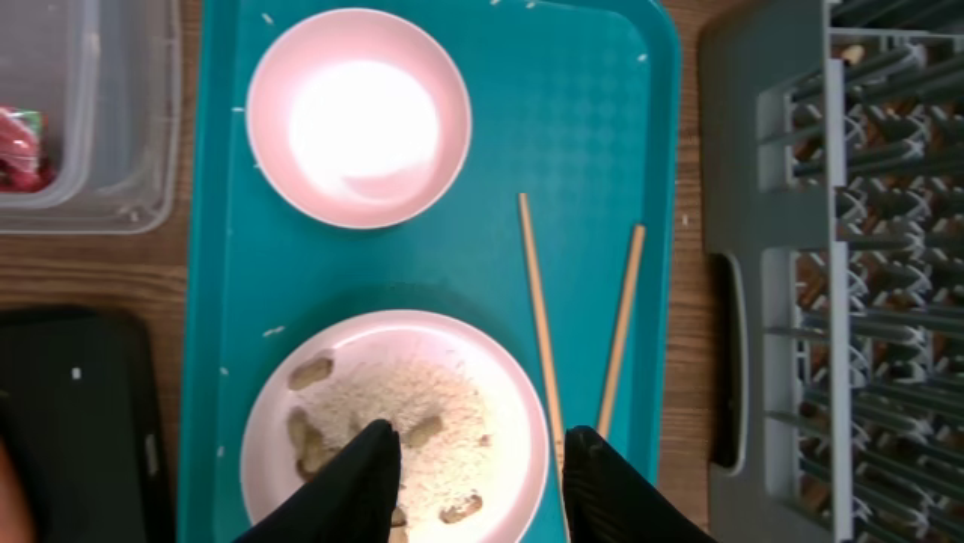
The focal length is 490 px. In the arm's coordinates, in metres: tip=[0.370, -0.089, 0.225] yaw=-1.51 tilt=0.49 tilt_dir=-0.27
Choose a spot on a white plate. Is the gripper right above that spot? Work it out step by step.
White plate: pixel (399, 334)
Going straight down, the gripper lands at: (421, 326)
Error right in the image ≈ -0.012 m
Error up in the image ≈ -0.006 m
Image right, in the arm's axes = (cos(yaw), sin(yaw)) = (cos(-1.51), sin(-1.51)) = (0.061, -0.998)
Image up, in the arm's axes = (-sin(yaw), cos(yaw)) = (0.998, 0.061)
Move = error right * image right + error up * image up = -0.012 * (0.061, -0.998) + (-0.006) * (0.998, 0.061) = (-0.007, 0.012) m
Goal = tip + move = (0.370, -0.089) + (-0.007, 0.012) = (0.363, -0.077) m
Distance to move = sqrt((-0.007)^2 + 0.012^2) = 0.014 m
Lined up (within 0.02 m)? 0.014 < 0.02, so yes
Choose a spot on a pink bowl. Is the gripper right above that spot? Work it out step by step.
Pink bowl: pixel (359, 110)
Going straight down, the gripper lands at: (421, 326)
Error right in the image ≈ -0.040 m
Error up in the image ≈ 0.132 m
Image right, in the arm's axes = (cos(yaw), sin(yaw)) = (cos(-1.51), sin(-1.51)) = (0.061, -0.998)
Image up, in the arm's axes = (-sin(yaw), cos(yaw)) = (0.998, 0.061)
Move = error right * image right + error up * image up = -0.040 * (0.061, -0.998) + 0.132 * (0.998, 0.061) = (0.129, 0.048) m
Goal = tip + move = (0.370, -0.089) + (0.129, 0.048) = (0.499, -0.041) m
Distance to move = sqrt(0.129^2 + 0.048^2) = 0.138 m
Lined up (within 0.02 m)? 0.138 >= 0.02, so no
